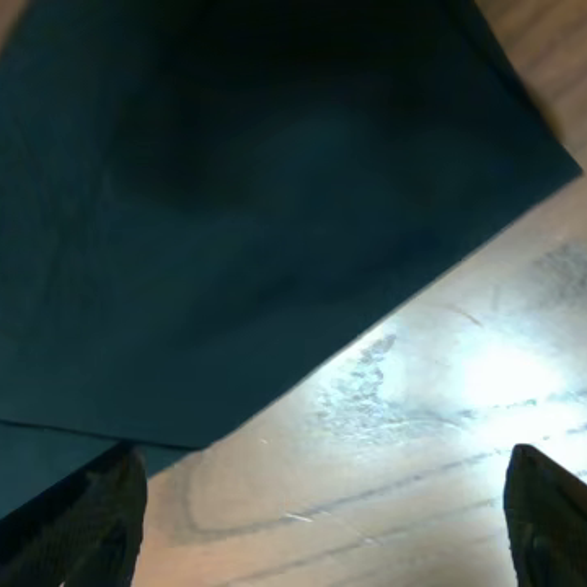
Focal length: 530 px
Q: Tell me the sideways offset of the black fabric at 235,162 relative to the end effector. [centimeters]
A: left 2.5 centimeters
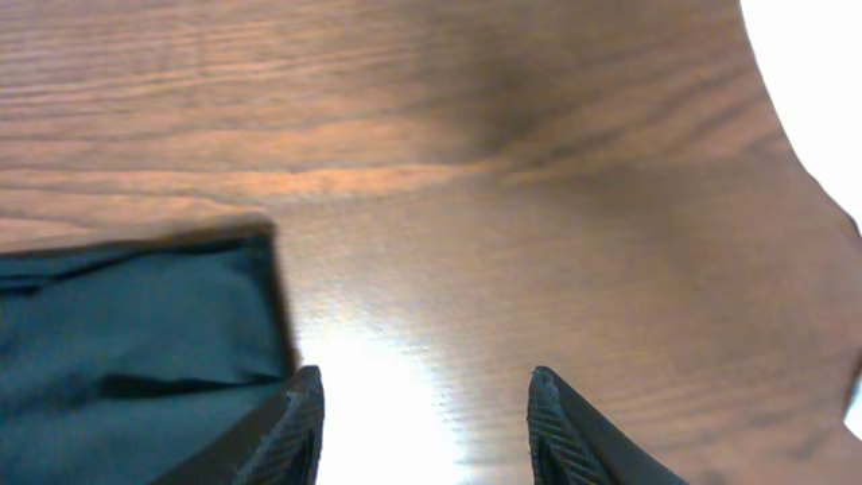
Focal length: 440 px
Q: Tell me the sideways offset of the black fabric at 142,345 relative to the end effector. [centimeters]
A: left 16.5 centimeters
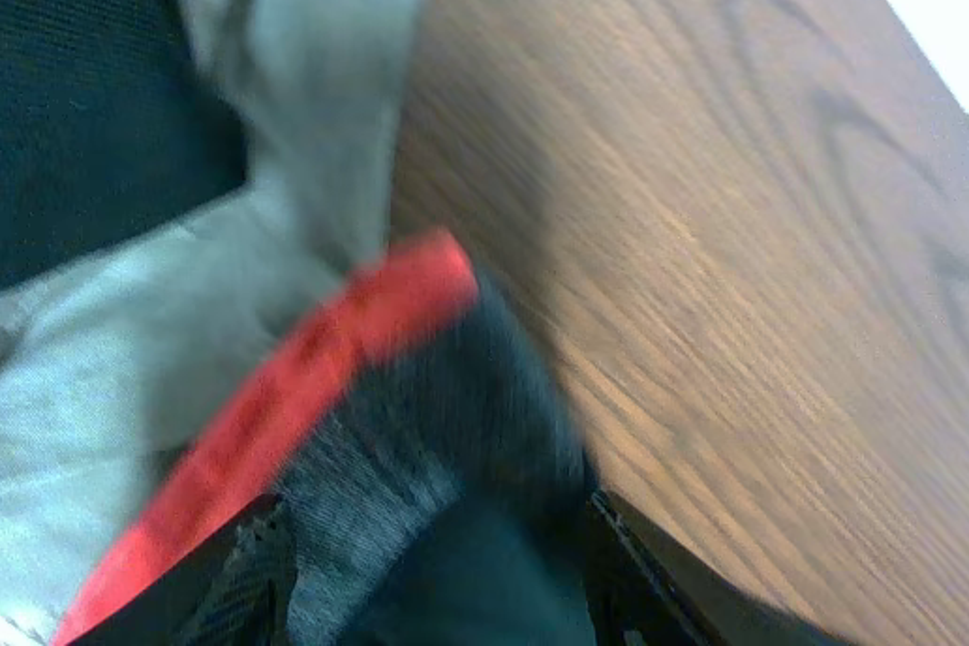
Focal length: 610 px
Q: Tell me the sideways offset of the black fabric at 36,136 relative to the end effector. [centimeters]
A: left 5.3 centimeters
